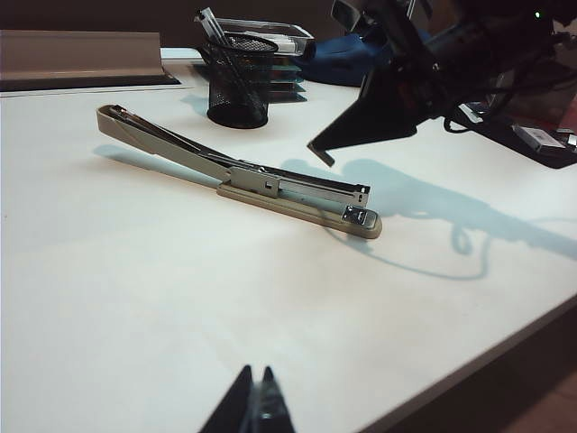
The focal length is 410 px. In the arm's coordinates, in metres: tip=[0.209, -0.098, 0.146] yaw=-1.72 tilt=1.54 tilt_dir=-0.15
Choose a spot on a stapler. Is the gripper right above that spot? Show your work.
Stapler: at (244, 176)
Where the gripper would land: below the picture
Offset right in the picture ≈ -0.036 m
Offset up in the picture ≈ 0.291 m
Picture right, in the arm's axes = (cos(yaw), sin(yaw)) = (cos(-1.72), sin(-1.72)) = (-0.149, -0.989)
Picture up, in the arm's axes = (-sin(yaw), cos(yaw)) = (0.989, -0.149)
Move = offset right · picture right + offset up · picture up = -0.036 · (-0.149, -0.989) + 0.291 · (0.989, -0.149) = (0.293, -0.008) m
Goal = tip + move = (0.209, -0.098) + (0.293, -0.008) = (0.502, -0.106) m
Length of the move = √(0.293² + (-0.008)²) = 0.293 m
Lined up (within 0.02 m)? 0.293 ≥ 0.02, so no
